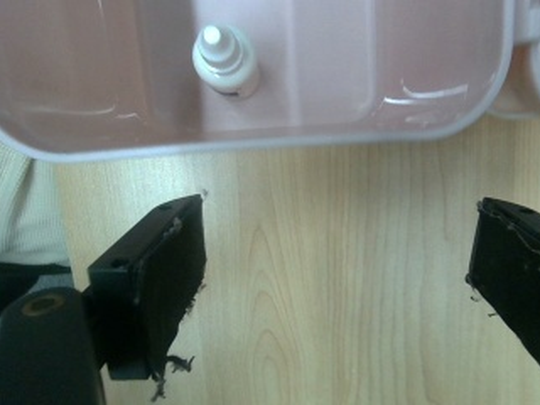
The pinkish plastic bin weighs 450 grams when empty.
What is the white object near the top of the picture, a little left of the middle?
A small bottle
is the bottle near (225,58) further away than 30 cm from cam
No.
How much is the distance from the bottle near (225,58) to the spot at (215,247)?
13.4 cm.
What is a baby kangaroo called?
A joey
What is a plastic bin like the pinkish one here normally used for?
It is normally used for holding and storing small items.
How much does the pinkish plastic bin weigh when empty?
The pinkish plastic bin weighs 450 grams when empty.
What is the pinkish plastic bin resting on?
The pinkish bin is resting on a light wooden surface.
